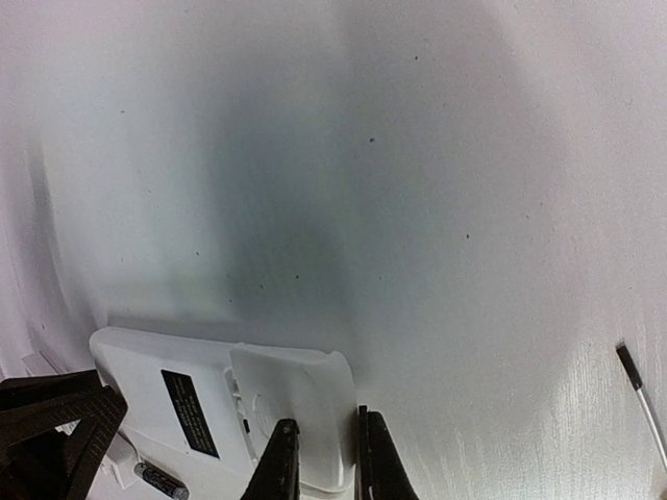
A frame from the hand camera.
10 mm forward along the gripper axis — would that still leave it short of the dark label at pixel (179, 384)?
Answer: yes
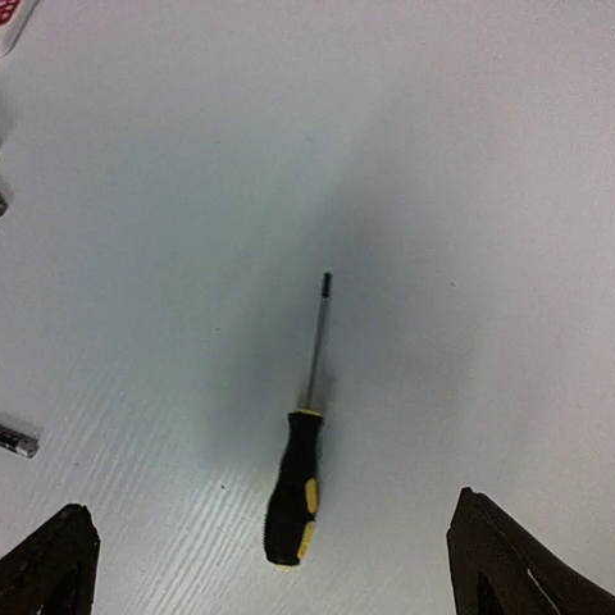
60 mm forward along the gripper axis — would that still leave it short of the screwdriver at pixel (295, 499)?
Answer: yes
